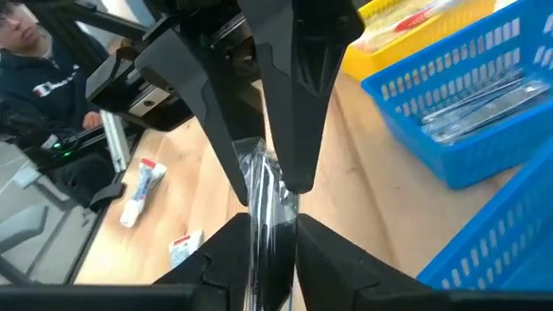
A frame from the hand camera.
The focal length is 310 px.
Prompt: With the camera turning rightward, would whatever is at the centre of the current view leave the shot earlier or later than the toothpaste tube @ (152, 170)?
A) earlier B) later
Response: B)

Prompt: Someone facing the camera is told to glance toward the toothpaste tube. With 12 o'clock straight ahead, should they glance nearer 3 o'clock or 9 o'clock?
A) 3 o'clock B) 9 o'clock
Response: A)

